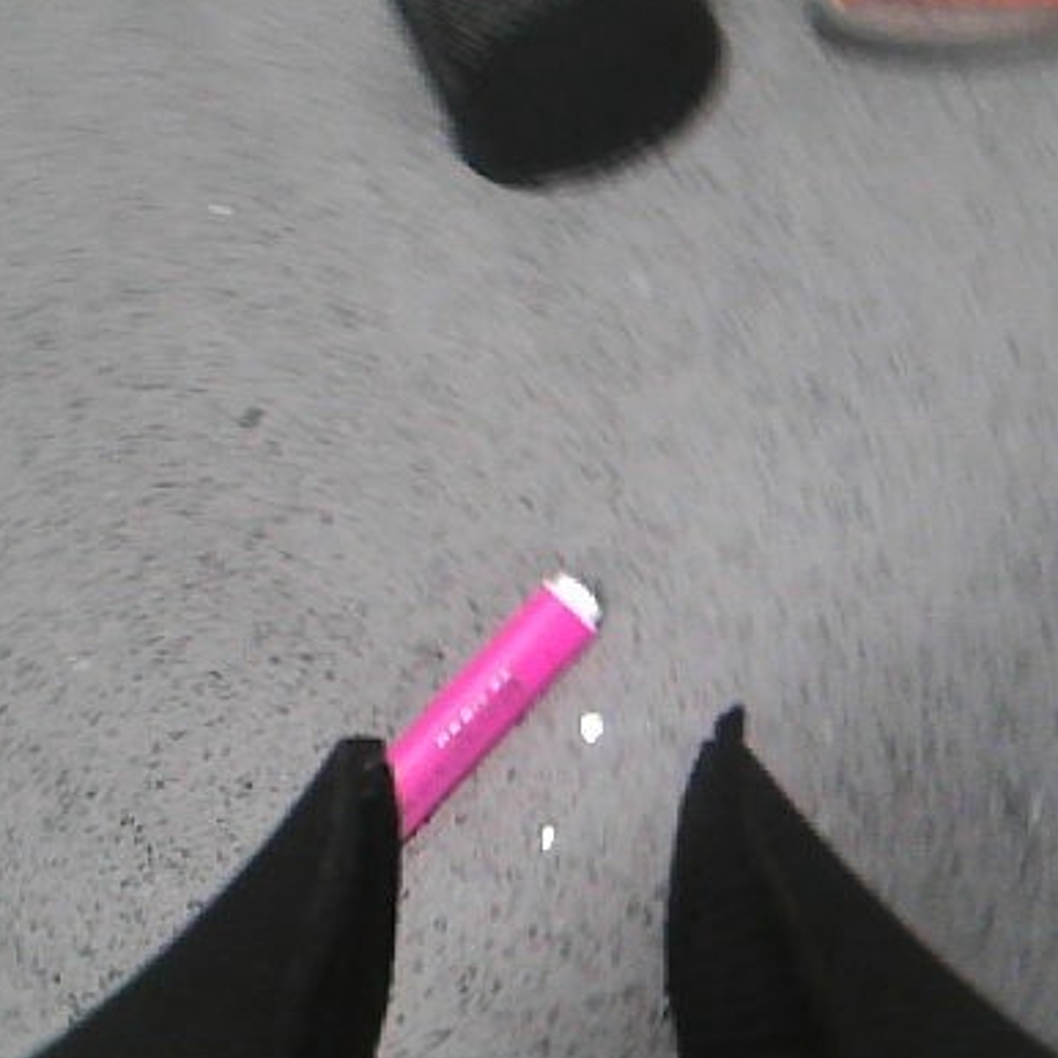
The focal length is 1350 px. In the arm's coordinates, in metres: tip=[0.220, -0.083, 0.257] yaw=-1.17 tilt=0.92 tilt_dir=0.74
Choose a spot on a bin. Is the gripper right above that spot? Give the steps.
Bin: pixel (552, 1)
Where the gripper would land: (852, 1026)
Error right in the picture ≈ -0.041 m
Error up in the picture ≈ 0.215 m
Picture right, in the arm's axes = (cos(yaw), sin(yaw)) = (cos(-1.17), sin(-1.17)) = (0.390, -0.921)
Picture up, in the arm's axes = (-sin(yaw), cos(yaw)) = (0.921, 0.390)
Move = error right × picture right + error up × picture up = -0.041 × (0.390, -0.921) + 0.215 × (0.921, 0.390) = (0.182, 0.122) m
New position = tip + move = (0.220, -0.083) + (0.182, 0.122) = (0.402, 0.039) m
Distance to move = √(0.182² + 0.122²) = 0.219 m
Lined up (within 0.02 m)? 0.219 ≥ 0.02, so no
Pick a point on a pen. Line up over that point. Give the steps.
Pen: pixel (497, 697)
Where the gripper would land: (852, 1026)
Error right in the picture ≈ -0.066 m
Error up in the picture ≈ 0.063 m
Picture right, in the arm's axes = (cos(yaw), sin(yaw)) = (cos(-1.17), sin(-1.17)) = (0.390, -0.921)
Picture up, in the arm's axes = (-sin(yaw), cos(yaw)) = (0.921, 0.390)
Move = error right × picture right + error up × picture up = -0.066 × (0.390, -0.921) + 0.063 × (0.921, 0.390) = (0.032, 0.085) m
New position = tip + move = (0.220, -0.083) + (0.032, 0.085) = (0.252, 0.002) m
Distance to move = √(0.032² + 0.085²) = 0.091 m
Lined up to begin with (within 0.02 m)? 0.091 ≥ 0.02, so no
